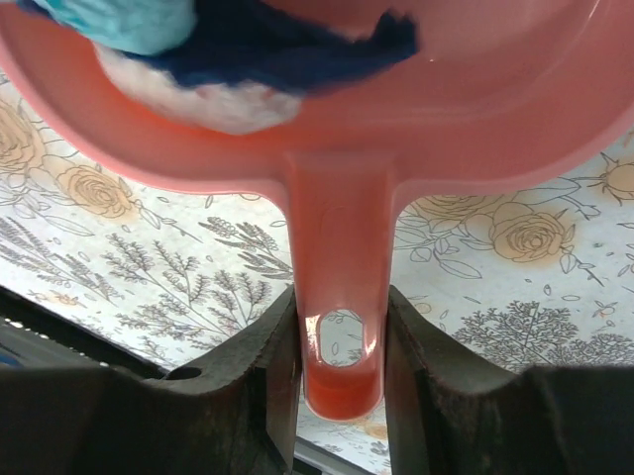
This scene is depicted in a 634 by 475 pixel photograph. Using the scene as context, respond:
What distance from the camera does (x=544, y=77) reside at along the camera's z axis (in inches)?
4.32

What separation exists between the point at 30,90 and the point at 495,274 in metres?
0.17

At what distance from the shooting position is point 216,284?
0.21m

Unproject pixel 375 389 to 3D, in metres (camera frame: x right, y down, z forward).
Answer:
(0.019, 0.048, 0.132)

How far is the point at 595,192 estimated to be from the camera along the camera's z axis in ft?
0.46

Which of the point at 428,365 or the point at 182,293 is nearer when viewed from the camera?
the point at 428,365

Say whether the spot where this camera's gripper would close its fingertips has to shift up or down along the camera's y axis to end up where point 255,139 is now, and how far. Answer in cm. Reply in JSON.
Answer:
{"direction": "up", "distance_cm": 4.6}

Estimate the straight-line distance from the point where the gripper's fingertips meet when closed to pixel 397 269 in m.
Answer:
0.04

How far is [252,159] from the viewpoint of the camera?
114mm

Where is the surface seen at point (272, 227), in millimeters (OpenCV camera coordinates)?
(-18, -4, 178)

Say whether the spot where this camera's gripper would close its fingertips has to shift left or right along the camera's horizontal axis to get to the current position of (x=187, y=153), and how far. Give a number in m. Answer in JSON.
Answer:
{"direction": "left", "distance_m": 0.042}

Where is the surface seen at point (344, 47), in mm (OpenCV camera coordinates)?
(7, -49, 111)

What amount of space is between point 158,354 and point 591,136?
26.5 cm

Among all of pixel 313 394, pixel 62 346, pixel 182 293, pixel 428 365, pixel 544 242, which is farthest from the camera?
pixel 62 346

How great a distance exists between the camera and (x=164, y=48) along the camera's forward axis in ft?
0.30

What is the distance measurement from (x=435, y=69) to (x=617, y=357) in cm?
18.6

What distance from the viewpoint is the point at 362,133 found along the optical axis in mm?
118

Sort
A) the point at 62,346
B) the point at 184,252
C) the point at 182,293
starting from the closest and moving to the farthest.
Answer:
the point at 184,252 → the point at 182,293 → the point at 62,346

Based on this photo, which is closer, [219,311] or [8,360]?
[219,311]

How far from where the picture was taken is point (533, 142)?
0.341 feet

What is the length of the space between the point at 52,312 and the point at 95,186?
127mm

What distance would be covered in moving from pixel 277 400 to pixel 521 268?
0.13 metres

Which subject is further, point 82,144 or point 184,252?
point 184,252

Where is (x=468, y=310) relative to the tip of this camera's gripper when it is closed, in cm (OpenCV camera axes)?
(6.2, 1.4, 4.9)

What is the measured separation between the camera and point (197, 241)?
0.628 feet

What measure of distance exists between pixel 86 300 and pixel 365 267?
188 mm

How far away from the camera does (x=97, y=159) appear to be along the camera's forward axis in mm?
105
